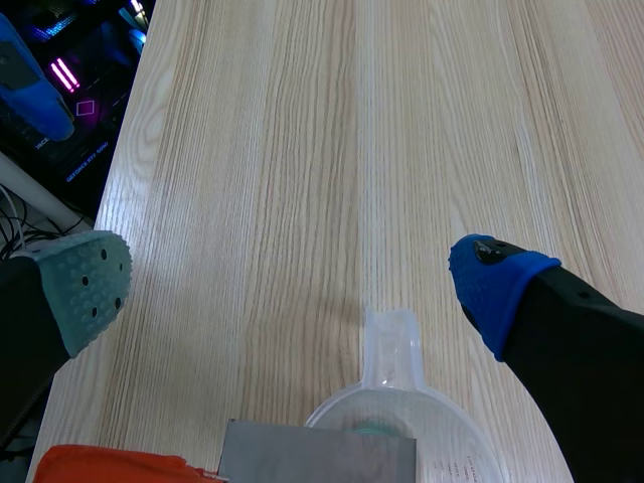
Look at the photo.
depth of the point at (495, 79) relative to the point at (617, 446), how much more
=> Roughly 320 mm
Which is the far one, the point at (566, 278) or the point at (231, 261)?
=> The point at (231, 261)
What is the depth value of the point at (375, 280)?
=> Roughly 299 mm
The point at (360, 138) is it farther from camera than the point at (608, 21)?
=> No
